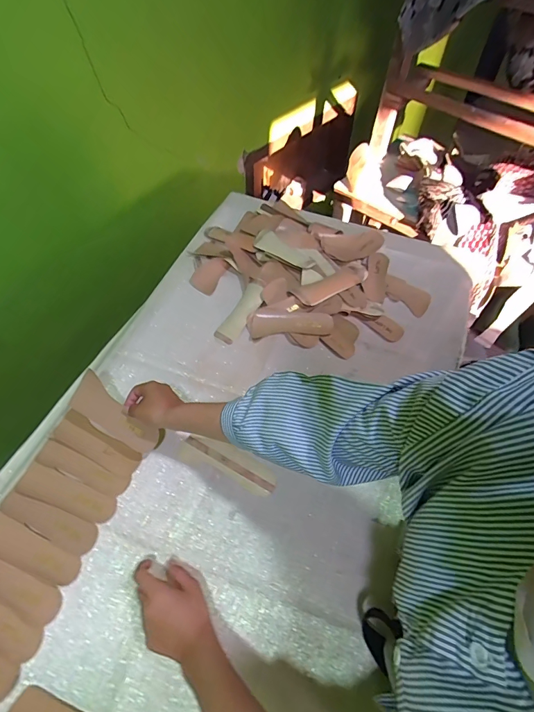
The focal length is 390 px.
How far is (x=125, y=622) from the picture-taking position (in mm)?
485

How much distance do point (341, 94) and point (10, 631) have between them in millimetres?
1704

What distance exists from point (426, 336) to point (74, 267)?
87.2 centimetres

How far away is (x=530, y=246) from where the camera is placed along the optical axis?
3.211 ft

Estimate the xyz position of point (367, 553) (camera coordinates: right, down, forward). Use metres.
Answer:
(0.138, 0.272, 0.537)

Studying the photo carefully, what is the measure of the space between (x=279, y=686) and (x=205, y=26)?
136.5 cm

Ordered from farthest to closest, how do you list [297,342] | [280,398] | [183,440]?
1. [297,342]
2. [183,440]
3. [280,398]

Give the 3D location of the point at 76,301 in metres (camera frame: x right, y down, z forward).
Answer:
(-0.531, -0.152, 1.086)

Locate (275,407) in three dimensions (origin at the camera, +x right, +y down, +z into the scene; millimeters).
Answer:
(10, 56, 431)

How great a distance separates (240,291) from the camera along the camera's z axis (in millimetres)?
799

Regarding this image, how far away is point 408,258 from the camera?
829 millimetres

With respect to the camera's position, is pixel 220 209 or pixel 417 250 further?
pixel 220 209

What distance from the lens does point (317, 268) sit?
0.78 m

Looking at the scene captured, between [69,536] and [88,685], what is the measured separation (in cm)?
17.1

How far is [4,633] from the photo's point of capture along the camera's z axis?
0.47 metres

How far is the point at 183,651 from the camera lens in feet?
1.40

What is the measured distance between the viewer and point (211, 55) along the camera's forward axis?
1.10 meters

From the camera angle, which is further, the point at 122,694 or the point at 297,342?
the point at 297,342

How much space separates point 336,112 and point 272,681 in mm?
1724

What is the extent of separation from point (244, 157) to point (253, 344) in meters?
0.85

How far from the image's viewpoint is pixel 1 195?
770 mm

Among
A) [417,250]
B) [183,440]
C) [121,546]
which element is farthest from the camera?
[417,250]

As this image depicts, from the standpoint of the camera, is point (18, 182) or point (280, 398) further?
point (18, 182)
